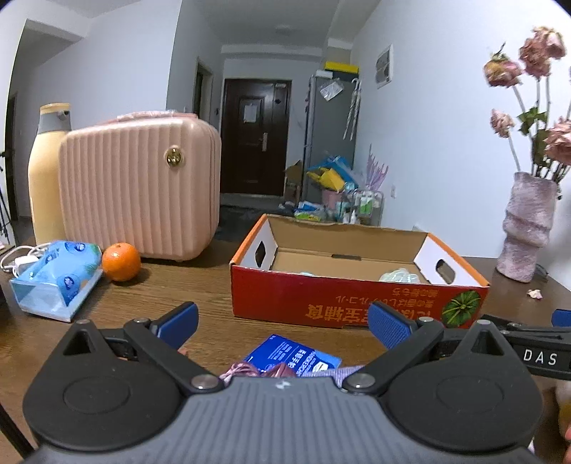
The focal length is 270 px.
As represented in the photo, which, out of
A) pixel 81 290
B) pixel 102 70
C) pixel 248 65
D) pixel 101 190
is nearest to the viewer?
pixel 81 290

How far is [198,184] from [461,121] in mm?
1189

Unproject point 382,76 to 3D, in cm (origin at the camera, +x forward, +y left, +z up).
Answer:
(182.4, -82.6, 135.4)

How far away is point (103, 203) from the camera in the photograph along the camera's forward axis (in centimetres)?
37.2

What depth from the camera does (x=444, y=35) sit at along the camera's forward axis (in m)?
0.902

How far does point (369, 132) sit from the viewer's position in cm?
232.0

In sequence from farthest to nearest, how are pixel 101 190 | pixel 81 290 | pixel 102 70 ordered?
pixel 102 70
pixel 101 190
pixel 81 290

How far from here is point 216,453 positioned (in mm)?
36

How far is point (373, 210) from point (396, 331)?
77.82 inches

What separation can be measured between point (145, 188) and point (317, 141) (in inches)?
105.72

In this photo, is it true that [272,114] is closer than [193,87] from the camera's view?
No

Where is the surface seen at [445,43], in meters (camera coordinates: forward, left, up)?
(0.915, -0.846, 1.017)

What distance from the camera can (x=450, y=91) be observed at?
39.00 inches

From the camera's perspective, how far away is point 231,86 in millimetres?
4092

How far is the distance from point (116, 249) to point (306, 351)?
30.4cm

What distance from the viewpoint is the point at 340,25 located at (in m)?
2.465

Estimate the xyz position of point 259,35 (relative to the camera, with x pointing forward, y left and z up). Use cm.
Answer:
(323.2, 37.3, 311.9)

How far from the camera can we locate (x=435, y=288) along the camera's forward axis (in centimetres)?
26.7

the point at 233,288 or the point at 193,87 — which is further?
the point at 193,87

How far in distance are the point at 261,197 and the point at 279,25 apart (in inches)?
115.35

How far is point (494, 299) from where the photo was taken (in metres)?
0.361

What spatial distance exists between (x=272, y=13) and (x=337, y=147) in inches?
78.85

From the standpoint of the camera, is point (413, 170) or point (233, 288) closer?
point (233, 288)
